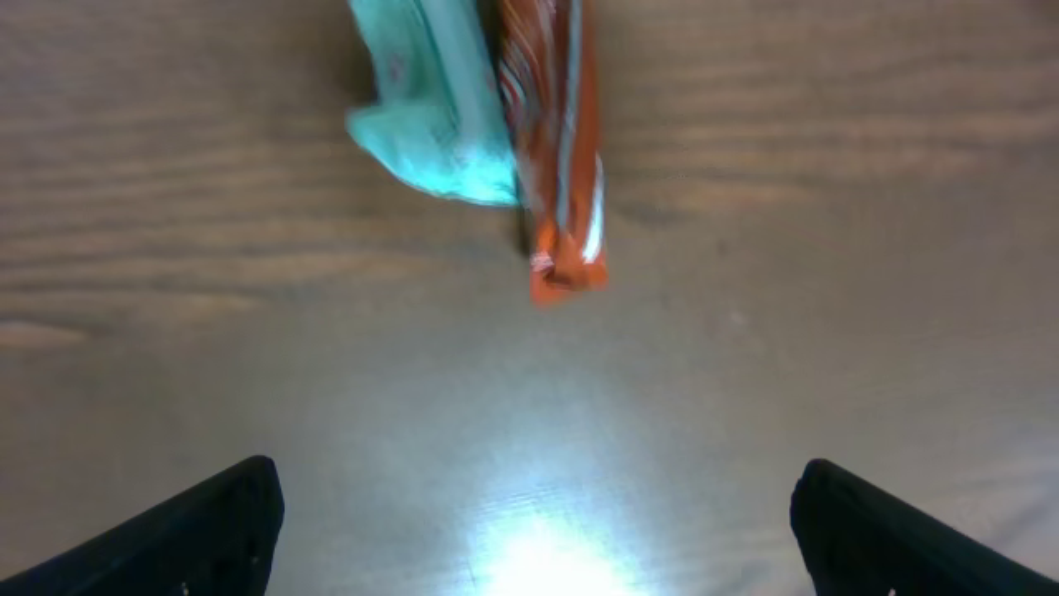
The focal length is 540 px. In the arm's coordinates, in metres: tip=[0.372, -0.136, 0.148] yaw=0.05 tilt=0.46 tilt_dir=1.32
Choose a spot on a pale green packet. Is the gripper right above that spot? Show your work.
Pale green packet: at (432, 131)
Spot straight below the gripper: (481, 366)
Offset right in the picture ≈ -0.022 m
Offset up in the picture ≈ 0.094 m
Picture right, in the arm's axes = (cos(yaw), sin(yaw)) = (cos(0.05), sin(0.05)) = (0.999, 0.050)
Picture up, in the arm's axes = (-sin(yaw), cos(yaw)) = (-0.050, 0.999)
Move = offset right · picture right + offset up · picture up = -0.022 · (0.999, 0.050) + 0.094 · (-0.050, 0.999) = (-0.027, 0.093) m
New position = tip + move = (0.372, -0.136) + (-0.027, 0.093) = (0.345, -0.043) m
Length of the move = √((-0.027)² + 0.093²) = 0.097 m
Lined up (within 0.02 m)? 0.097 ≥ 0.02, so no
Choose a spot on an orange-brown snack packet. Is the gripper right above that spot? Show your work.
Orange-brown snack packet: at (550, 52)
Spot straight below the gripper: (481, 366)
Offset right in the picture ≈ 0.024 m
Offset up in the picture ≈ 0.131 m
Picture right, in the arm's axes = (cos(yaw), sin(yaw)) = (cos(0.05), sin(0.05)) = (0.999, 0.050)
Picture up, in the arm's axes = (-sin(yaw), cos(yaw)) = (-0.050, 0.999)
Move = offset right · picture right + offset up · picture up = 0.024 · (0.999, 0.050) + 0.131 · (-0.050, 0.999) = (0.017, 0.132) m
New position = tip + move = (0.372, -0.136) + (0.017, 0.132) = (0.389, -0.004) m
Length of the move = √(0.017² + 0.132²) = 0.133 m
Lined up (within 0.02 m)? 0.133 ≥ 0.02, so no
